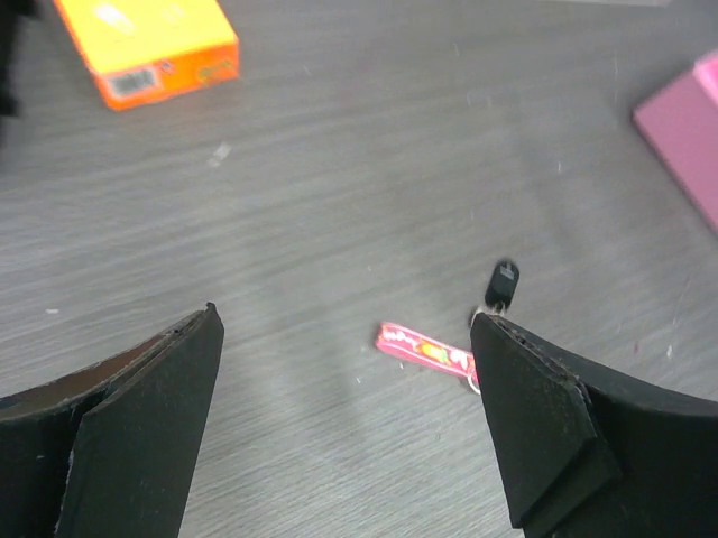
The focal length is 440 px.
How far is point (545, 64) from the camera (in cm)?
45.3
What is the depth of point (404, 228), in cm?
36.1
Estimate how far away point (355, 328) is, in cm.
32.7
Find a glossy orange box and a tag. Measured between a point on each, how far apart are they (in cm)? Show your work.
Glossy orange box: at (148, 50), depth ~ 30.5 cm
Tag: at (397, 341), depth ~ 32.2 cm
Gap across the image ~ 27.0 cm
Depth gap = 32.2 - 30.5 = 1.7 cm
Total distance = sqrt(gap across the image**2 + depth gap**2) = sqrt(27.0**2 + 1.7**2) = 27.1 cm
